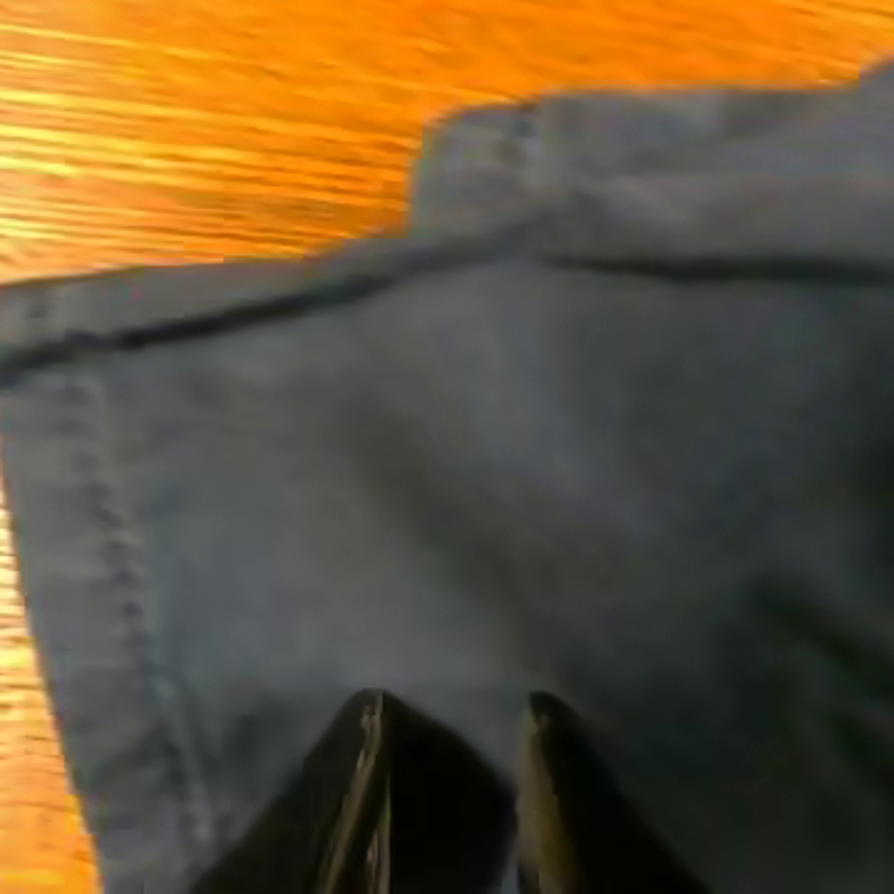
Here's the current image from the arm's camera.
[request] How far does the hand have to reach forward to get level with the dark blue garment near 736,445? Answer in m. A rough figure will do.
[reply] roughly 0.04 metres
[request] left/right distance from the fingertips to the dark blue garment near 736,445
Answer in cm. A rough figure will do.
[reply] right 4 centimetres
